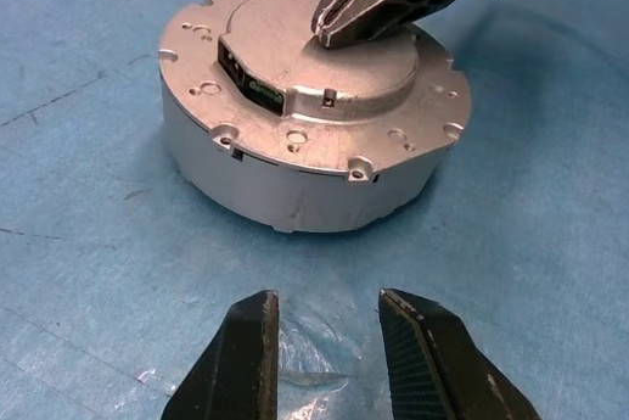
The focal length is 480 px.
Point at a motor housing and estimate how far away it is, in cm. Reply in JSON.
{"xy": [267, 179], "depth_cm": 12.7}
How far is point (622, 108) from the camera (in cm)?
22.2
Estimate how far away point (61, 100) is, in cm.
17.7
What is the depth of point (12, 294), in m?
0.129
